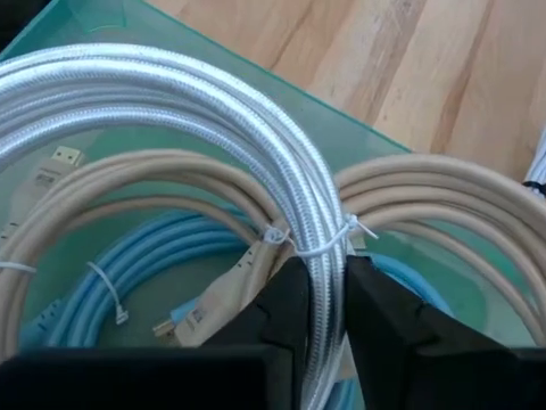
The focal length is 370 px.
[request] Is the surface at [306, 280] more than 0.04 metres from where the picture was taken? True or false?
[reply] True
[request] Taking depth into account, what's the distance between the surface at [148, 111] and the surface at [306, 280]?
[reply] 0.063 metres
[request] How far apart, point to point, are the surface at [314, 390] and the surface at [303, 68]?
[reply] 0.191 metres
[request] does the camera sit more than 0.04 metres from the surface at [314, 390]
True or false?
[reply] True
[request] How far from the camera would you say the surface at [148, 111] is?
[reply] 0.103 metres
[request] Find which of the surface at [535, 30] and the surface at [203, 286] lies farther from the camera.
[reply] The surface at [535, 30]
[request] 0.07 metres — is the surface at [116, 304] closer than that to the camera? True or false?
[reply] False
